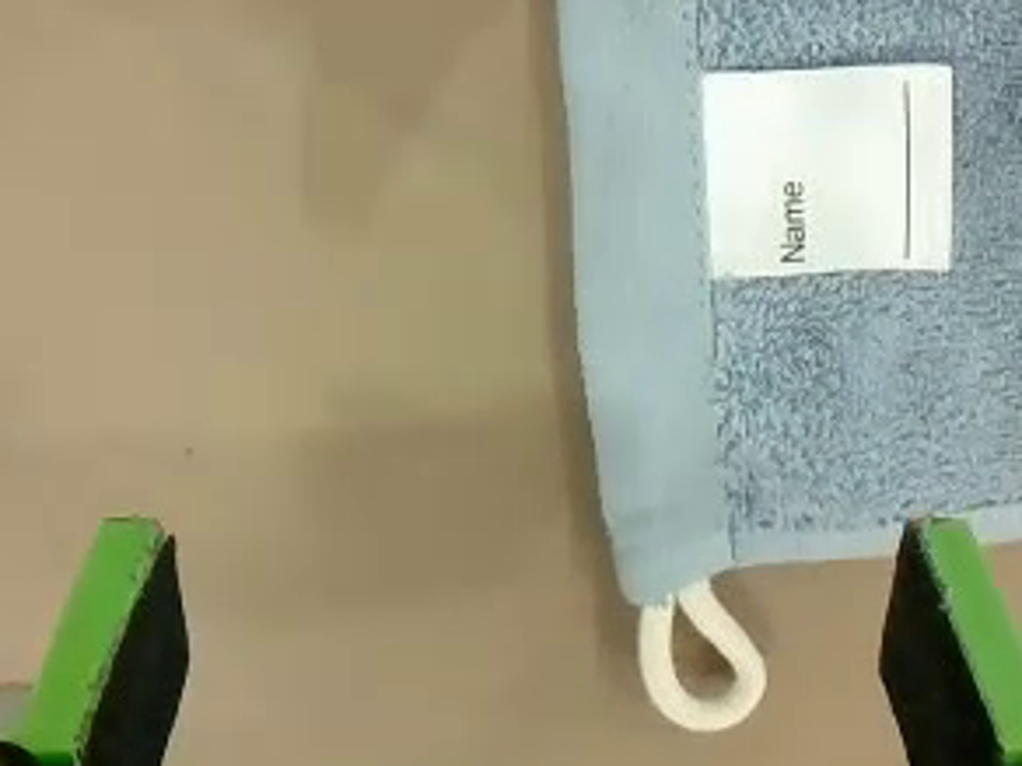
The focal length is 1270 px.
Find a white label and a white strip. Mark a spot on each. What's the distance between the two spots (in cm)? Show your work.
White label: at (827, 159), depth ~ 17.3 cm
White strip: at (694, 711), depth ~ 20.6 cm
Offset in the image plane ~ 9.4 cm
Depth offset = 20.6 - 17.3 = 3.3 cm
Distance = sqrt(offset in the image plane**2 + depth offset**2) = sqrt(9.4**2 + 3.3**2) = 10.0 cm
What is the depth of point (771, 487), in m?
0.193
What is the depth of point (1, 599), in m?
0.208
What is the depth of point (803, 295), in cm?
18.1
